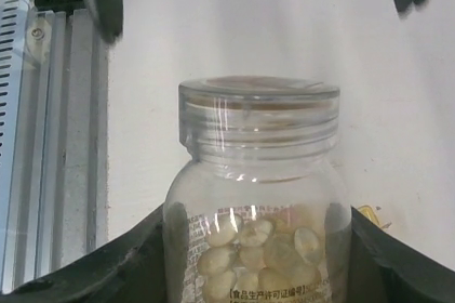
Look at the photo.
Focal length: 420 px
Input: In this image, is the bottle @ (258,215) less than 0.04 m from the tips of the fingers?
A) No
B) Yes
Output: A
